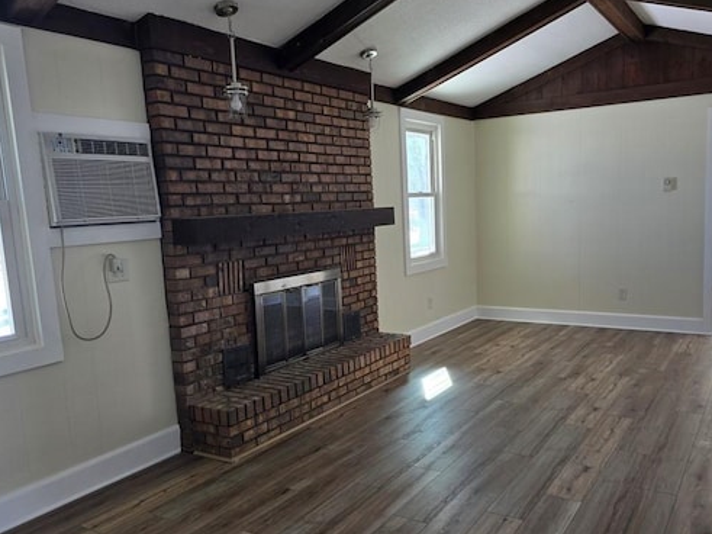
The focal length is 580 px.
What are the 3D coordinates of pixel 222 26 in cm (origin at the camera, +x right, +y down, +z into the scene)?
(-75, -135, 343)

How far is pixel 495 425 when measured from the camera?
3419 millimetres

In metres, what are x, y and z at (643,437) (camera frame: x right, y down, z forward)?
(1.59, 0.94, 3.12)

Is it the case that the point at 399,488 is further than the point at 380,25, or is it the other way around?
the point at 380,25

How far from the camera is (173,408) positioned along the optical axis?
10.9 feet

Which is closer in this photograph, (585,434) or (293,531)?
(293,531)

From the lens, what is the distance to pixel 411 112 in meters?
5.39

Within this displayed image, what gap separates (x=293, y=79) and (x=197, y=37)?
841 mm

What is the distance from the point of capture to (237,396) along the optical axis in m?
3.33

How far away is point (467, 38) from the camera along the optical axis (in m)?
4.64

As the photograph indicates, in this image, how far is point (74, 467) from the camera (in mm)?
2866

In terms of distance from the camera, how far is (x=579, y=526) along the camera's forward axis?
2310 mm

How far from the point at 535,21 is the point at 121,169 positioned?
10.6ft

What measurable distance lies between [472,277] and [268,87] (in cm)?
354

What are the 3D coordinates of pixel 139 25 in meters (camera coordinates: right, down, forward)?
(-1.10, -1.24, 3.13)

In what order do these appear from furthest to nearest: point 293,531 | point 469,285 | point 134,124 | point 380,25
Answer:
point 469,285, point 380,25, point 134,124, point 293,531

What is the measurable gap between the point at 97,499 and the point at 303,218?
199 centimetres

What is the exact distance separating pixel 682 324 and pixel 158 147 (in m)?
4.86

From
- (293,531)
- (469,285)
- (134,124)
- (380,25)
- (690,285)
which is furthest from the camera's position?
(469,285)

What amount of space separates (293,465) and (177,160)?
175cm

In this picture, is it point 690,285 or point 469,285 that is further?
point 469,285

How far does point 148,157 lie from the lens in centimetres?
315

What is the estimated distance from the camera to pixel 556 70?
5.84 meters
